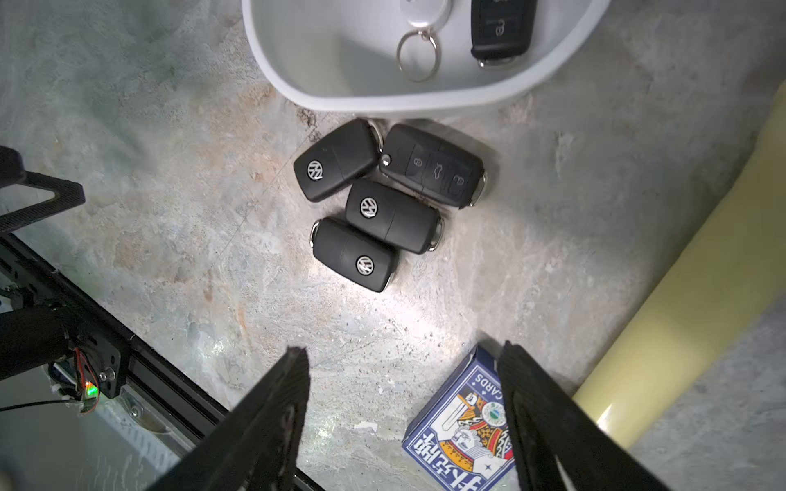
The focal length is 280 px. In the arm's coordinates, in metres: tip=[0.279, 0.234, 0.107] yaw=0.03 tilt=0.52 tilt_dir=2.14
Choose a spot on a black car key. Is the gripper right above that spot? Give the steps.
Black car key: at (348, 251)
Going straight down, the gripper lands at: (438, 317)
Offset right in the image ≈ -0.061 m
Offset up in the image ≈ 0.043 m
Image right, in the arm's axes = (cos(yaw), sin(yaw)) = (cos(0.03), sin(0.03)) = (1.000, 0.030)
Image up, in the arm's axes = (-sin(yaw), cos(yaw)) = (-0.030, 1.000)
Move = offset right × image right + offset up × image up = -0.061 × (1.000, 0.030) + 0.043 × (-0.030, 1.000) = (-0.062, 0.041) m
New position = tip + move = (0.279, 0.234) + (-0.062, 0.041) = (0.217, 0.275) m
Distance to move = √((-0.062)² + 0.041²) = 0.074 m
Lined up (within 0.02 m)? 0.074 ≥ 0.02, so no
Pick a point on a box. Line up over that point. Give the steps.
Box: at (457, 438)
Going straight down, the gripper lands at: (438, 317)
Offset right in the image ≈ 0.015 m
Offset up in the image ≈ -0.069 m
Image right, in the arm's axes = (cos(yaw), sin(yaw)) = (cos(0.03), sin(0.03)) = (1.000, 0.030)
Image up, in the arm's axes = (-sin(yaw), cos(yaw)) = (-0.030, 1.000)
Move = offset right × image right + offset up × image up = 0.015 × (1.000, 0.030) + (-0.069) × (-0.030, 1.000) = (0.017, -0.069) m
New position = tip + move = (0.279, 0.234) + (0.017, -0.069) = (0.296, 0.165) m
Distance to move = √(0.017² + (-0.069)²) = 0.071 m
Lined up before moving (within 0.02 m)? 0.071 ≥ 0.02, so no
